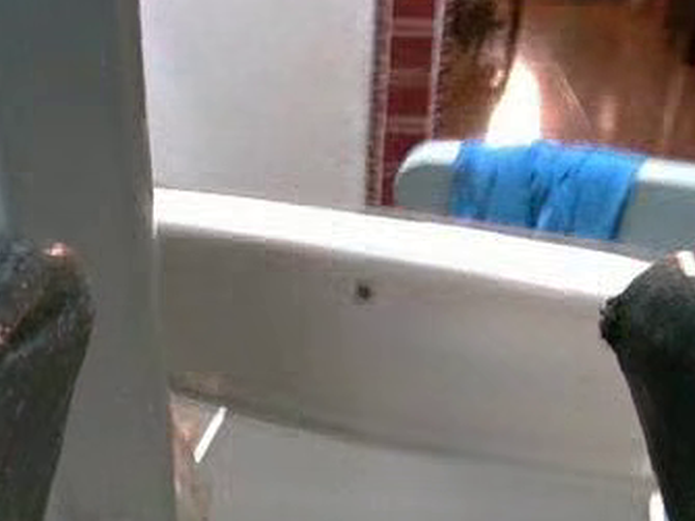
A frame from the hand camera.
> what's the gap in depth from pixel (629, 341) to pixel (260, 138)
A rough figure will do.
76 cm.
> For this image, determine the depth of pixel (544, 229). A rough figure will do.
63 cm.
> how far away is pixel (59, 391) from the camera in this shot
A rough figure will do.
9 cm.
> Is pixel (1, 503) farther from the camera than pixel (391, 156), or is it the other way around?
Pixel (391, 156).
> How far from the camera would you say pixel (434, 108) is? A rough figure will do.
83 cm.
